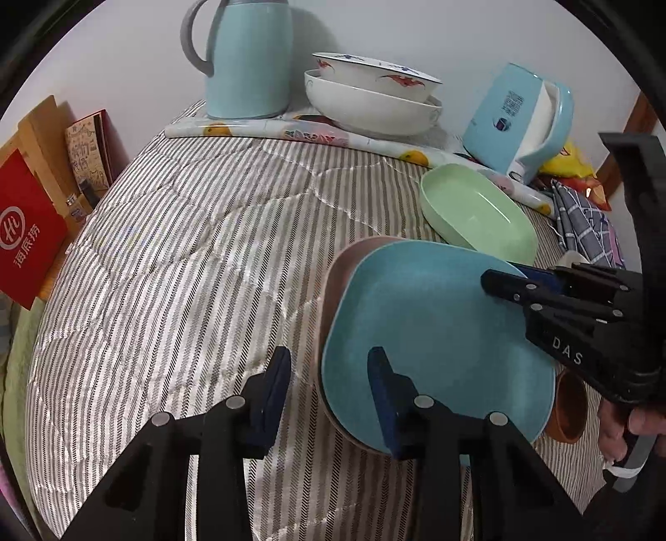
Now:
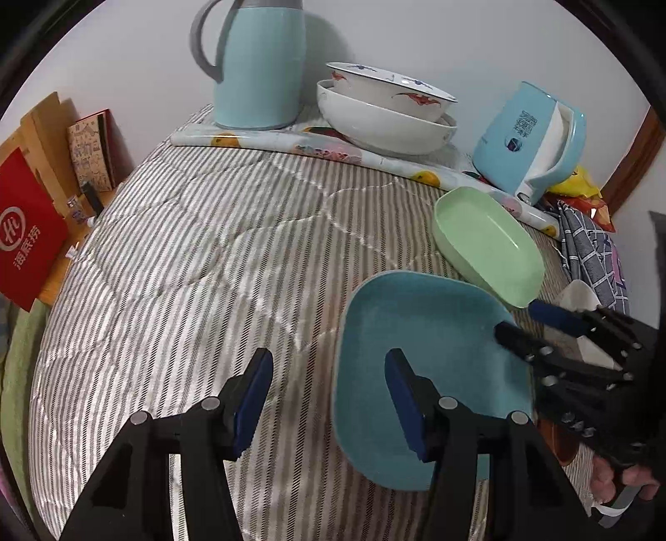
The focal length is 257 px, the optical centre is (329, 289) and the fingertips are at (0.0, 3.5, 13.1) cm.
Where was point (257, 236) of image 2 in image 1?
[246, 214]
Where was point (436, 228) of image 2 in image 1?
[425, 203]
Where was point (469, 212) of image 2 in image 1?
[458, 189]
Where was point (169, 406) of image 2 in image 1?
[156, 377]
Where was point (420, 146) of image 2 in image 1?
[407, 127]
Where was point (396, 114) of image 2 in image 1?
[381, 95]
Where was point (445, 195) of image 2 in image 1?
[431, 171]
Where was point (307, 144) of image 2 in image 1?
[295, 129]
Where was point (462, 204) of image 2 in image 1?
[451, 181]
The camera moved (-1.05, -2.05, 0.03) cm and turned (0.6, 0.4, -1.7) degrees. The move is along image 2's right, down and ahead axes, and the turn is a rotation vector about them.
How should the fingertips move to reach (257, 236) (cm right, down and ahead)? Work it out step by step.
In image 1: (246, 214)
Lens distortion: too large to triangulate
Estimated depth ≈ 20.4 cm
Right of the camera ≈ -6.0 cm
Down from the camera ≈ -4.3 cm
Offset = (right, down, depth) - fingertips = (-6.0, -4.3, 20.4) - (0.0, 3.5, 13.1) = (-6.0, -7.8, 7.3) cm
Between the fingers? no
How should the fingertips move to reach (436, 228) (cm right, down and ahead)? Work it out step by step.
In image 1: (425, 203)
Lens distortion: too large to triangulate
Estimated depth ≈ 22.1 cm
Right of the camera ≈ 10.1 cm
Down from the camera ≈ -5.7 cm
Offset = (right, down, depth) - fingertips = (10.1, -5.7, 22.1) - (0.0, 3.5, 13.1) = (10.1, -9.2, 9.0) cm
Between the fingers? no
